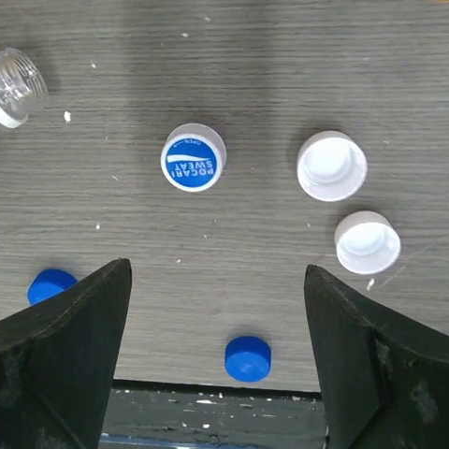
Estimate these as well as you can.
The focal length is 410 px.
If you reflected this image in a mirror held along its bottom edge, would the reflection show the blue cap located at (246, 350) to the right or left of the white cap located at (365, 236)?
left
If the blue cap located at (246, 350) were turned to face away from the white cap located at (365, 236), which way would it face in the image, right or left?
left
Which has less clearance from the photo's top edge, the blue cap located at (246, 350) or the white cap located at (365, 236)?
the white cap
